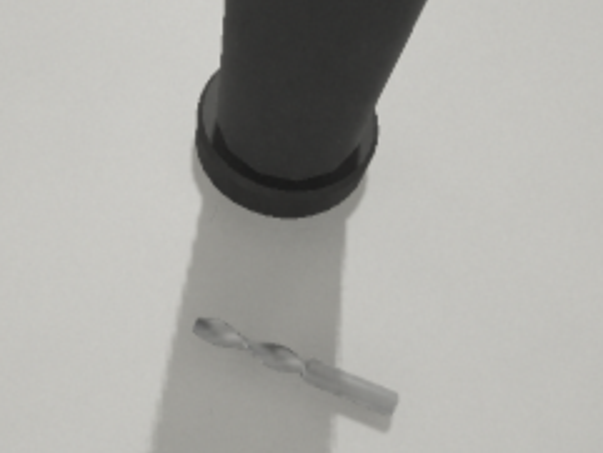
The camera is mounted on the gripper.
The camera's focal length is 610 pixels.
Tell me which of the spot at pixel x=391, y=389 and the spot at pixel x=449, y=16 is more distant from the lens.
the spot at pixel x=449, y=16
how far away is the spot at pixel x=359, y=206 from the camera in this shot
31.3 cm
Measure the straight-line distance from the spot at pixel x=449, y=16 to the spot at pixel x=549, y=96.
7.3 cm
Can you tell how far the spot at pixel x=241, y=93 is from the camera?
25.3 cm
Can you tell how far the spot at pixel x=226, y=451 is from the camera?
24.3 cm
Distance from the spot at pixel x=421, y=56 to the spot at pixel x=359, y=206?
10.6 cm
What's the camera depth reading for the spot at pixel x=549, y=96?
37.0 cm
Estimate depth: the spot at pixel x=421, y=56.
36.8 cm
